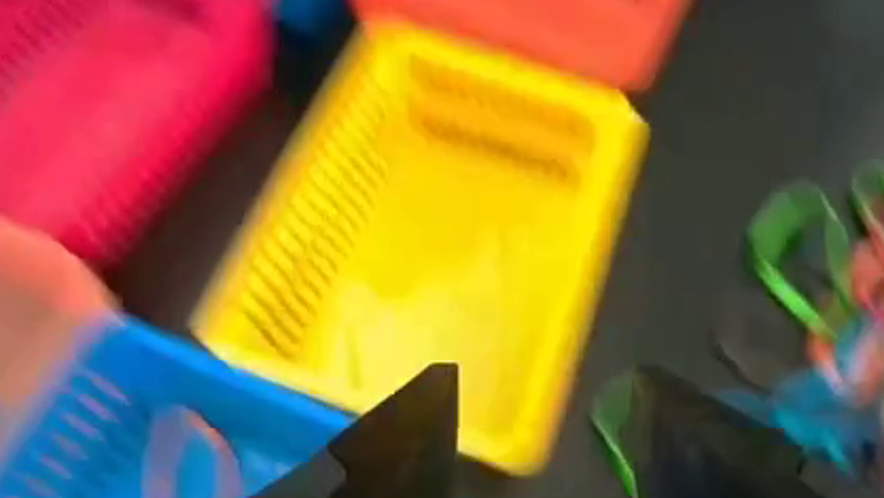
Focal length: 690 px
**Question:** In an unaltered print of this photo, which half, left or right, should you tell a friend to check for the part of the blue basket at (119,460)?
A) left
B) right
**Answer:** A

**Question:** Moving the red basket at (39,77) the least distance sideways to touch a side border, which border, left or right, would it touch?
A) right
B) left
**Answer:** B

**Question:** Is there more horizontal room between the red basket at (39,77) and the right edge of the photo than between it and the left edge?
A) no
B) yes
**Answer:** B

